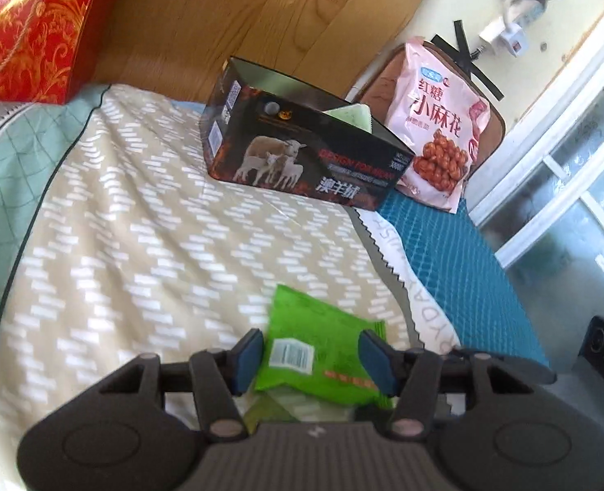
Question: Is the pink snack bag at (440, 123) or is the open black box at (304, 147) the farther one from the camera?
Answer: The pink snack bag

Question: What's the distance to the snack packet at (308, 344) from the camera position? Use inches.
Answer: 6.3 in

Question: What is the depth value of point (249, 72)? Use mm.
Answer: 286 mm

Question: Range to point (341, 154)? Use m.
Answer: 0.271 m

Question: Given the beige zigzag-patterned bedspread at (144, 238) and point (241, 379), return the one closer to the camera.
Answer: Point (241, 379)

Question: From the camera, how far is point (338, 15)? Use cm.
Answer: 31.4 cm

